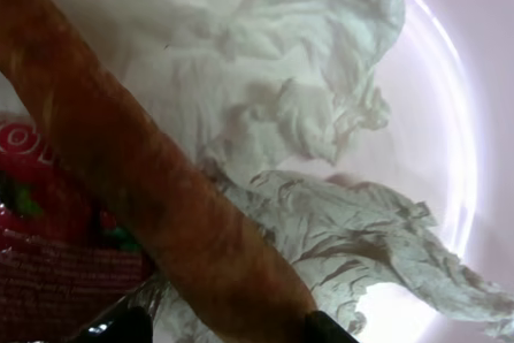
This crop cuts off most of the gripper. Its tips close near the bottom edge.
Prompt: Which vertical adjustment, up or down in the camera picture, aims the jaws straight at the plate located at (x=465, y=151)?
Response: Needs to go up.

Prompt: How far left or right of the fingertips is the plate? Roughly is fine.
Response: Estimate: 0.08 meters to the right.

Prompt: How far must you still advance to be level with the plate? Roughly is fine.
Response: About 0.04 meters along the axis.

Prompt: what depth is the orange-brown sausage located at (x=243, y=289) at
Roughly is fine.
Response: The depth is 0.09 meters.

